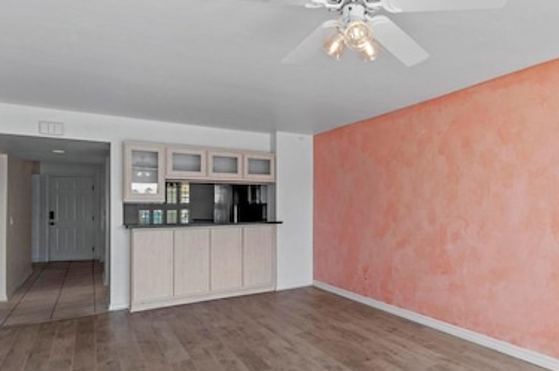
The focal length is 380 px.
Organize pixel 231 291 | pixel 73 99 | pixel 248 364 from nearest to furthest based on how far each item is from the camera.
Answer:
pixel 248 364 < pixel 73 99 < pixel 231 291

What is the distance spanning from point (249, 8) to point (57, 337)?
3494 millimetres

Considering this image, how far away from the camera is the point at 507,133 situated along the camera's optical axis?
290 cm

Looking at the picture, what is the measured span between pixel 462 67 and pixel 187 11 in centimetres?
198

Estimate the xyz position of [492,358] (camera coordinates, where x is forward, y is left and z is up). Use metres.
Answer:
(2.74, -1.71, -1.39)

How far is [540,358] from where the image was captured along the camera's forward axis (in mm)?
2538

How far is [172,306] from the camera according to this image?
488cm

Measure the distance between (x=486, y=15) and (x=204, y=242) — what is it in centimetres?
406

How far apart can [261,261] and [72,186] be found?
5603 millimetres

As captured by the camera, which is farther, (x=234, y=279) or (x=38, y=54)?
(x=234, y=279)

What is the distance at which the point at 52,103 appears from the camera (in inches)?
179

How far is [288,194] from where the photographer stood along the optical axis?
5729 mm

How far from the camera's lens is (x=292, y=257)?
5684 millimetres

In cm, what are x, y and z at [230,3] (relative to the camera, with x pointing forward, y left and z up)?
(216, 23, 95)

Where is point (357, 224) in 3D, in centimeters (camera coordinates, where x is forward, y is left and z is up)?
(481, -102, -50)

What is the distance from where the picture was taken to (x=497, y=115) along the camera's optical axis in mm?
3003

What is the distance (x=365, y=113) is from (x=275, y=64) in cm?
174

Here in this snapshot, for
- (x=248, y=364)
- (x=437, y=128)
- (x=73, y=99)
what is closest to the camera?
(x=248, y=364)

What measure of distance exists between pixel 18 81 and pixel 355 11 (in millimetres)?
3213

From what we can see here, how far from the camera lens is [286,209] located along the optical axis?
570 cm

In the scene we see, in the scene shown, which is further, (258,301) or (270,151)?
(270,151)

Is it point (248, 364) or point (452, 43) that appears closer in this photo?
point (452, 43)

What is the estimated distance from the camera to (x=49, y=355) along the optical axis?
350 cm
